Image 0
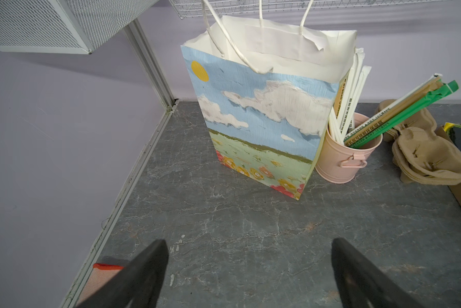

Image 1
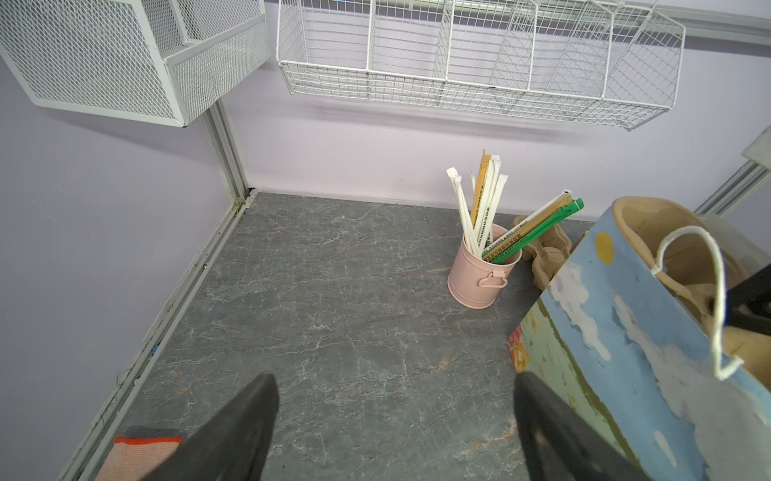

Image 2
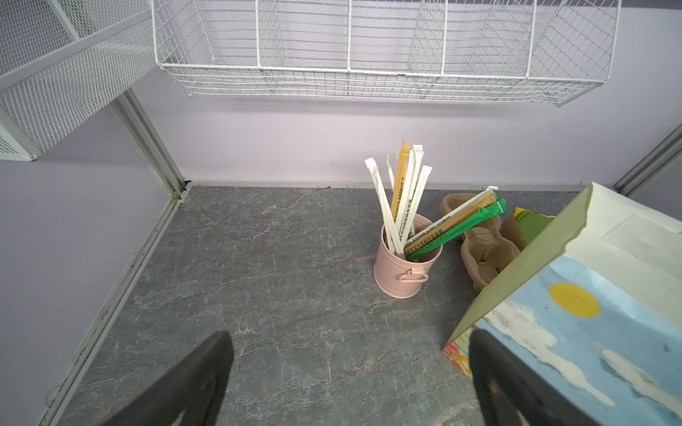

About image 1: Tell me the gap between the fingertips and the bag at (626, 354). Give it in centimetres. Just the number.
26.7
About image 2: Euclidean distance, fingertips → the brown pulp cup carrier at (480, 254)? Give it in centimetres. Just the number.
44.9
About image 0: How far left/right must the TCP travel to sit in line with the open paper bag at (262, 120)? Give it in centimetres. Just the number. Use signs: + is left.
-2.8
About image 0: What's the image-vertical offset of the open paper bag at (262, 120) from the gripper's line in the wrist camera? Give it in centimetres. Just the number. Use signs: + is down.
-1.3
